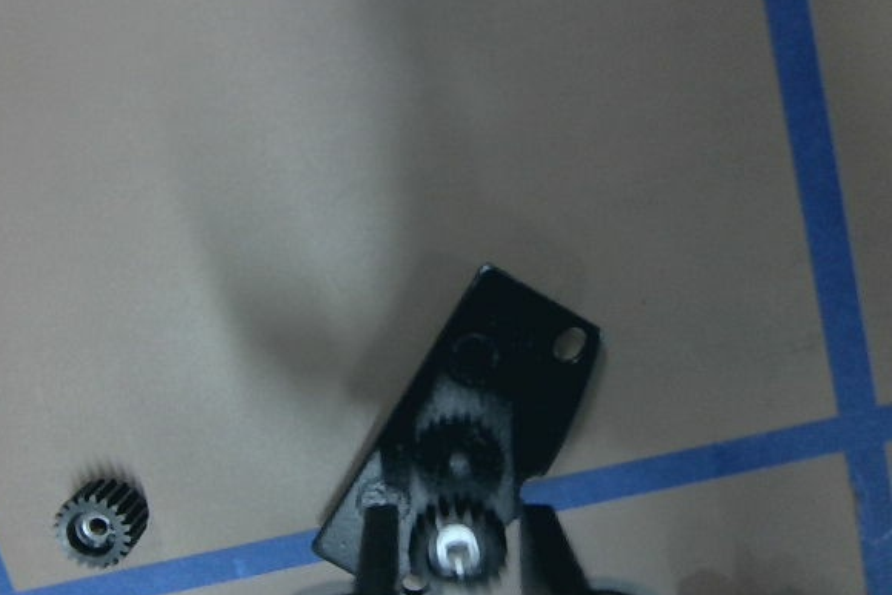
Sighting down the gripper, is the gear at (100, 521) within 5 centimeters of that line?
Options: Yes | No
No
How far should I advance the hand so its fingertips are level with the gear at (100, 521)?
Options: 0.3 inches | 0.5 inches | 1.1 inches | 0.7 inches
1.1 inches
